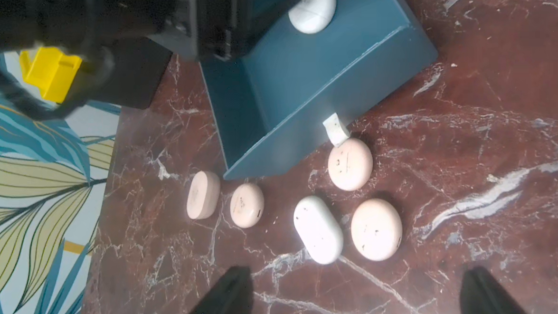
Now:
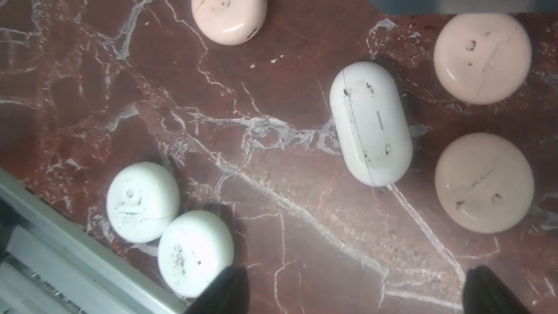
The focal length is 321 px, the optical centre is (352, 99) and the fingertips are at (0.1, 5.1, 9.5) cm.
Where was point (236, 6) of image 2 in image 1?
[247, 204]
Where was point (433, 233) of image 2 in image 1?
[375, 276]
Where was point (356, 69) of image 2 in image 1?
[300, 203]
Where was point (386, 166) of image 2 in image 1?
[325, 246]
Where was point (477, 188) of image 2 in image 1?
[366, 232]
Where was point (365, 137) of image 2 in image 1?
[309, 236]
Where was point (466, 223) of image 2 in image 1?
[374, 257]
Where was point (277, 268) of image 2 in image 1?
out of view
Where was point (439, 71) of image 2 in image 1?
[334, 182]
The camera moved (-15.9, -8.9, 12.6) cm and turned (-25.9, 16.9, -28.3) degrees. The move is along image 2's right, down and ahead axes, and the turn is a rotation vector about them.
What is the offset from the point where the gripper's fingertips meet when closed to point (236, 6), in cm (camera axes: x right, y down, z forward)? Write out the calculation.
Match in image 1: (247, 204)
Lens distortion: small
Corrected for the turn = (247, 204) rotated by (25.9, -16.9, 28.3) degrees = (123, -34)
Shift in x = 123 − 236 = -113 px
Pixels from centre = 123 − 352 = -229 px
Depth = (focal length × move right − pixels from centre × move ahead) / shift = (321 × (-15.9) − (-229) × 12.6) / (-113) = (-5103.9 − (-2885.4)) / (-113) = -2218.5 / (-113) = 19.6 cm
Right of the camera ≈ -7.1 cm
Down from the camera ≈ -5.3 cm
From the fingertips = (right, down, depth) − fingertips = (-7.1, -5.3, 19.6) − (0.1, 5.1, 9.5) = (-7.2, -10.4, 10.1) cm
Between the fingers? no
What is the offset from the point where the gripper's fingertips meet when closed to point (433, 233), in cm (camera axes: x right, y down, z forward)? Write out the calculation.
Match in image 1: (375, 276)
Lens distortion: small
Corrected for the turn = (375, 276) rotated by (25.9, -16.9, 28.3) degrees = (237, 93)
Shift in x = 237 − 433 = -196 px
Pixels from centre = 237 − 352 = -115 px
Depth = (focal length × move right − pixels from centre × move ahead) / shift = (321 × (-15.9) − (-115) × 12.6) / (-196) = (-5103.9 − (-1449)) / (-196) = -3654.9 / (-196) = 18.6 cm
Right of the camera ≈ 4.7 cm
Down from the camera ≈ 7.3 cm
From the fingertips = (right, down, depth) − fingertips = (4.7, 7.3, 18.6) − (0.1, 5.1, 9.5) = (4.6, 2.2, 9.1) cm
Between the fingers? no
